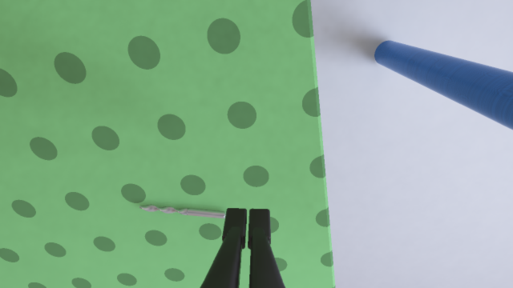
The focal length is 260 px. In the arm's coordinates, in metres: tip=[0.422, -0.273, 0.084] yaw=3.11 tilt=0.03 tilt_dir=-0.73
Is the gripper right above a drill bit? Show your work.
Drill bit: at (186, 211)
Spot straight below the gripper: (253, 153)
Offset right in the picture ~ -0.047 m
Offset up in the picture ~ -0.046 m
Picture right, in the arm's axes = (cos(yaw), sin(yaw)) = (cos(3.11), sin(3.11)) = (-1.000, 0.032)
Picture up, in the arm's axes = (-sin(yaw), cos(yaw)) = (-0.032, -1.000)
Move = offset right * picture right + offset up * picture up = -0.047 * (-1.000, 0.032) + (-0.046) * (-0.032, -1.000) = (0.048, 0.044) m
Goal = tip + move = (0.422, -0.273) + (0.048, 0.044) = (0.470, -0.229) m
Length of the move = sqrt(0.048**2 + 0.044**2) = 0.065 m
Lined up (within 0.02 m)? 0.065 >= 0.02, so no
